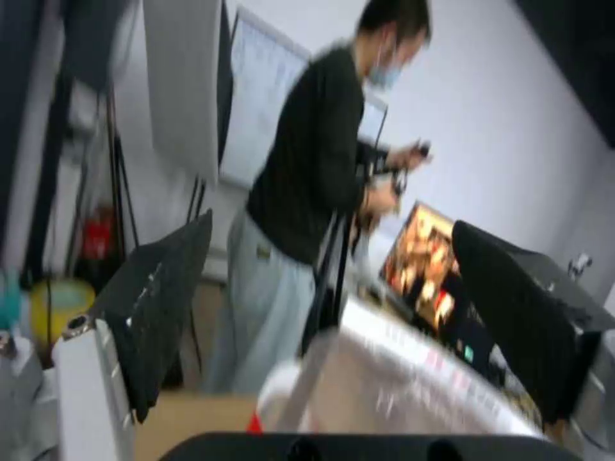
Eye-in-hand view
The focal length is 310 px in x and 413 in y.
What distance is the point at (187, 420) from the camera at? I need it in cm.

approximately 41.7cm

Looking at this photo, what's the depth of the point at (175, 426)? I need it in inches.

approximately 15.8in

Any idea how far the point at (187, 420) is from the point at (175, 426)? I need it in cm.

approximately 1.8cm

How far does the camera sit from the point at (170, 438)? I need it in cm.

approximately 39.0cm

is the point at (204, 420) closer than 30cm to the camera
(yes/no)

no

